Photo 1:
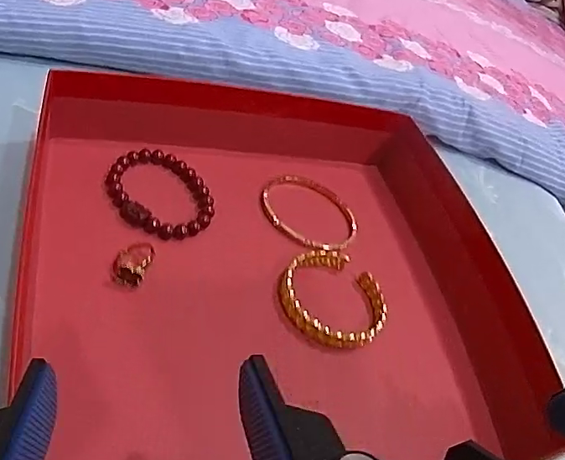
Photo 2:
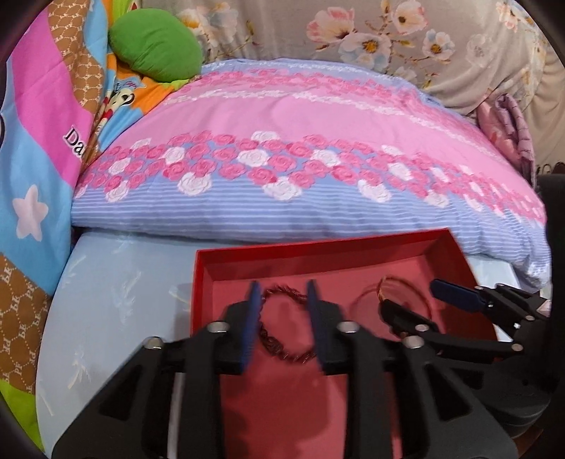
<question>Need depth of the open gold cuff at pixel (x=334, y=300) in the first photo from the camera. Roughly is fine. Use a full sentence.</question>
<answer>Seen from the camera, the open gold cuff at pixel (x=334, y=300) in the first photo lies at a depth of 27cm.</answer>
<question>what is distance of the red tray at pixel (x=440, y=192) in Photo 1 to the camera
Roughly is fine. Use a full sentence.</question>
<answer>The red tray at pixel (x=440, y=192) in Photo 1 has a depth from the camera of 32cm.</answer>
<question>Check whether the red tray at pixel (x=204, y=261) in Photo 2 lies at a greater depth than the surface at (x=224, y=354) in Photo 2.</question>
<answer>yes</answer>
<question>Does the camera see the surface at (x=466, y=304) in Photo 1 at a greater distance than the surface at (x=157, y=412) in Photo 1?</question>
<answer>yes</answer>
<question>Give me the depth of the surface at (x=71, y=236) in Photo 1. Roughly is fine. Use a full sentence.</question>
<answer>The distance from the camera to the surface at (x=71, y=236) in Photo 1 is 24cm.</answer>
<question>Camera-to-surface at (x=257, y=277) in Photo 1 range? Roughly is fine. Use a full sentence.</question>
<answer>Measured from the camera, the surface at (x=257, y=277) in Photo 1 is 26cm away.</answer>
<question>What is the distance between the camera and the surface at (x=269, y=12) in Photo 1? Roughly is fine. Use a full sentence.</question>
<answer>As far as I can tell, the surface at (x=269, y=12) in Photo 1 is 44cm from the camera.</answer>
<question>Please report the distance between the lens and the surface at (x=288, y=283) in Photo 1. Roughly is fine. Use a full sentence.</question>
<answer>The camera is separated from the surface at (x=288, y=283) in Photo 1 by 26cm.</answer>
